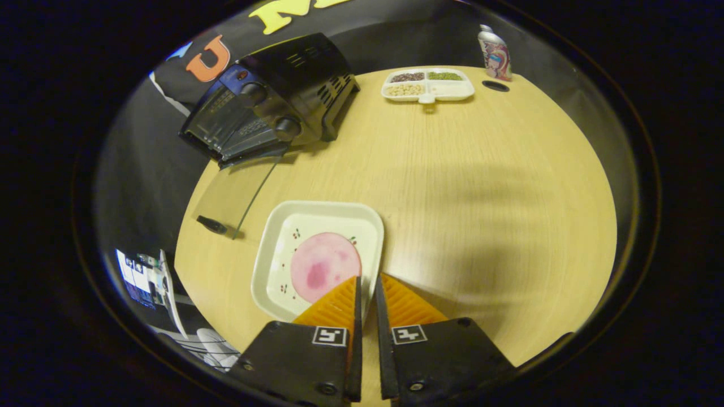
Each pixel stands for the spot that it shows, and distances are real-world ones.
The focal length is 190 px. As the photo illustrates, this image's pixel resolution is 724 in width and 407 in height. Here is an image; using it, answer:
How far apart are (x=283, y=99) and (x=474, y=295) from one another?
30.2 centimetres

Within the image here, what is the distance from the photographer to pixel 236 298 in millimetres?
204

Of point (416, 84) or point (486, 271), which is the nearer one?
point (486, 271)

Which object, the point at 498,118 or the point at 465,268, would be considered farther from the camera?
the point at 498,118

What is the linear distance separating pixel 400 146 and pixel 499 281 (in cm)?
19.8

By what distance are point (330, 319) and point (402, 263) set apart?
9.0 cm

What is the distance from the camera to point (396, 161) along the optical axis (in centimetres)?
19.9

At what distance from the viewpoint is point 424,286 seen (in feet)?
0.441

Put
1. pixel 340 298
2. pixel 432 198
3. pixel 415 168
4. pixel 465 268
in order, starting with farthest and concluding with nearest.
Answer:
pixel 415 168 > pixel 432 198 > pixel 465 268 > pixel 340 298

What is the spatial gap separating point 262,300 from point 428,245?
0.200 metres

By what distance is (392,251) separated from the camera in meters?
0.158

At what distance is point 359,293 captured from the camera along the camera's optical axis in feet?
0.369

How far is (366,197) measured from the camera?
19.3cm

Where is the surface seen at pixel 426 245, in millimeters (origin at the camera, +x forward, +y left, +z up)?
(150, -56, -37)

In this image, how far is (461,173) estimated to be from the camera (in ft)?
0.537

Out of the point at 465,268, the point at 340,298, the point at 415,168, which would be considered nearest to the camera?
the point at 340,298

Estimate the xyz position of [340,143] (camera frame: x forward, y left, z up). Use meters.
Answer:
(0.250, 0.034, 0.108)

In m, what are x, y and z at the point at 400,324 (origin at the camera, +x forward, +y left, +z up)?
(0.072, -0.019, -0.067)

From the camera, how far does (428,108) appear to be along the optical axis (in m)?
0.220

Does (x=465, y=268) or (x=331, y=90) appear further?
(x=331, y=90)

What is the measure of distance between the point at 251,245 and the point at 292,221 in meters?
0.096

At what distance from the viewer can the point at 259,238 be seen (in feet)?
0.755

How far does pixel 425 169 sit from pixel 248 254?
0.917ft
